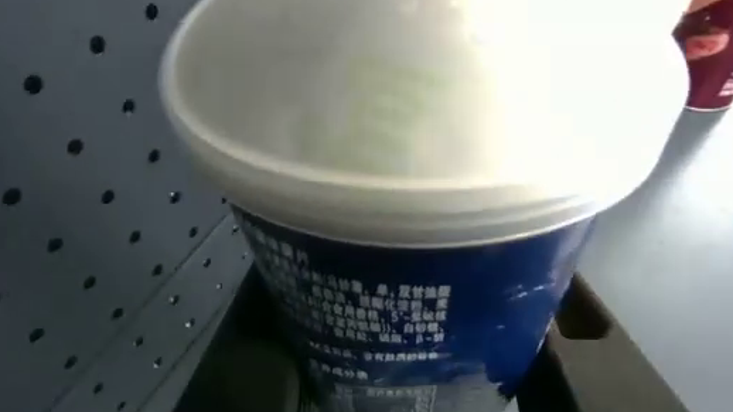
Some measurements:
Camera distance of the spot at pixel column 10, row 119? Reply in plain English.
144 mm or so.
Say the depth of the spot at pixel column 712, row 190. Reply in plain English.
Looks like 309 mm.
Is the spot at pixel column 17, row 293 further away from the camera than the spot at pixel column 149, row 200? (yes/no)
No.
